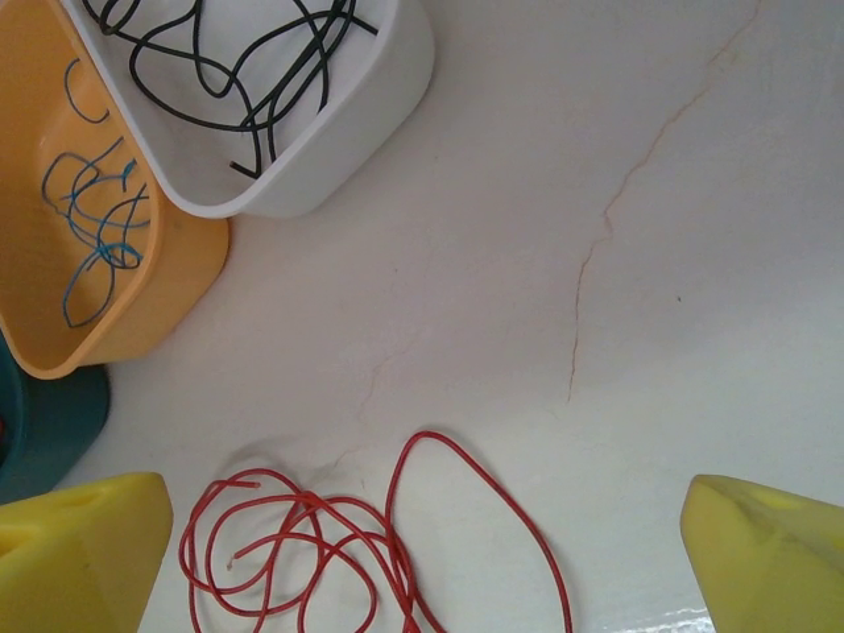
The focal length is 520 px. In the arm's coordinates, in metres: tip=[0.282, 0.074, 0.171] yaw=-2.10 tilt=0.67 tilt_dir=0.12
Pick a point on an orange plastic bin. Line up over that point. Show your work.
Orange plastic bin: pixel (182, 247)
Going straight down, the gripper lands at: (576, 408)
Gap right in the picture ≈ -0.204 m
Gap up in the picture ≈ 0.082 m
Picture right, in the arm's axes = (cos(yaw), sin(yaw)) = (cos(-2.10), sin(-2.10)) = (-0.505, -0.863)
Picture up, in the arm's axes = (-sin(yaw), cos(yaw)) = (0.863, -0.505)
Move = gap right × picture right + gap up × picture up = -0.204 × (-0.505, -0.863) + 0.082 × (0.863, -0.505) = (0.174, 0.135) m
New position = tip + move = (0.282, 0.074) + (0.174, 0.135) = (0.456, 0.209) m
Distance to move = √(0.174² + 0.135²) = 0.220 m
Already lined up (within 0.02 m)? 0.220 ≥ 0.02, so no
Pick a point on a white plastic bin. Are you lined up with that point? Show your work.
White plastic bin: pixel (379, 71)
Going straight down, the gripper lands at: (576, 408)
Gap right in the picture ≈ -0.070 m
Gap up in the picture ≈ 0.144 m
Picture right, in the arm's axes = (cos(yaw), sin(yaw)) = (cos(-2.10), sin(-2.10)) = (-0.505, -0.863)
Picture up, in the arm's axes = (-sin(yaw), cos(yaw)) = (0.863, -0.505)
Move = gap right × picture right + gap up × picture up = -0.070 × (-0.505, -0.863) + 0.144 × (0.863, -0.505) = (0.160, -0.012) m
New position = tip + move = (0.282, 0.074) + (0.160, -0.012) = (0.442, 0.062) m
Distance to move = √(0.160² + (-0.012)²) = 0.160 m
Lined up (within 0.02 m)? 0.160 ≥ 0.02, so no
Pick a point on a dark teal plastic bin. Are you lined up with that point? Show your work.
Dark teal plastic bin: pixel (54, 418)
Going straight down, the gripper lands at: (576, 408)
Gap right in the picture ≈ -0.325 m
Gap up in the picture ≈ -0.022 m
Picture right, in the arm's axes = (cos(yaw), sin(yaw)) = (cos(-2.10), sin(-2.10)) = (-0.505, -0.863)
Picture up, in the arm's axes = (-sin(yaw), cos(yaw)) = (0.863, -0.505)
Move = gap right × picture right + gap up × picture up = -0.325 × (-0.505, -0.863) + (-0.022) × (0.863, -0.505) = (0.145, 0.292) m
New position = tip + move = (0.282, 0.074) + (0.145, 0.292) = (0.427, 0.366) m
Distance to move = √(0.145² + 0.292²) = 0.326 m
Lined up (within 0.02 m)? 0.326 ≥ 0.02, so no
